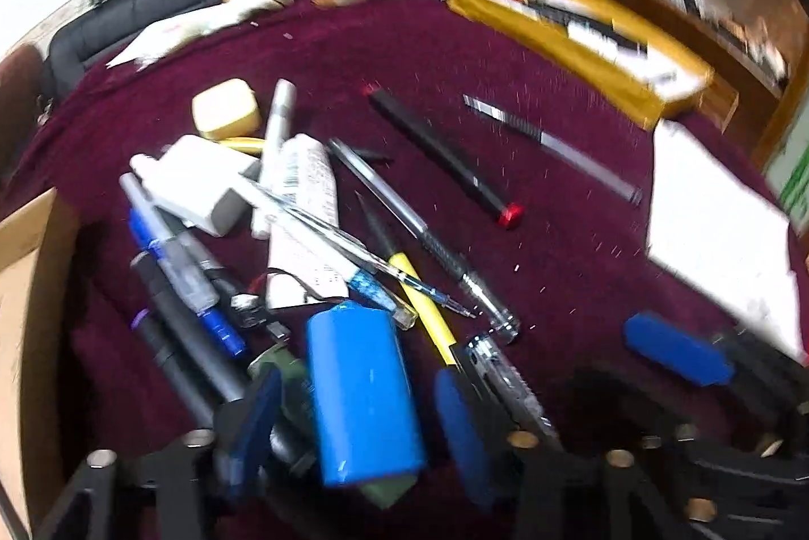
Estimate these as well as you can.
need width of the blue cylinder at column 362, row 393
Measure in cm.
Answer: 3.4 centimetres
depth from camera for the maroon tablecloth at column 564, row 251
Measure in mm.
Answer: 163 millimetres
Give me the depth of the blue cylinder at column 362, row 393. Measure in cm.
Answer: 11.4 centimetres
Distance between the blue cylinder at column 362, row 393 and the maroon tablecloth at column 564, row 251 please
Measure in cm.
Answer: 13.0 centimetres
